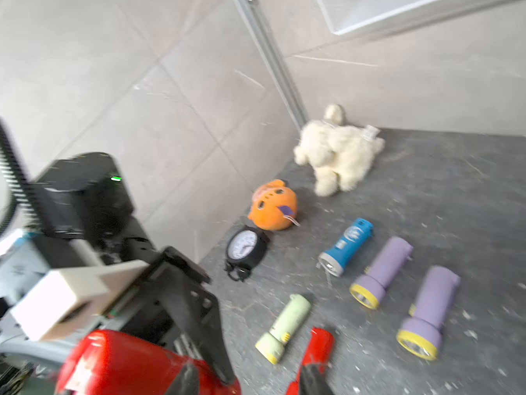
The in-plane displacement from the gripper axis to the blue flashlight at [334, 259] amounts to 0.148m right and 0.181m down.
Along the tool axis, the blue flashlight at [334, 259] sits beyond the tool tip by 0.345m.
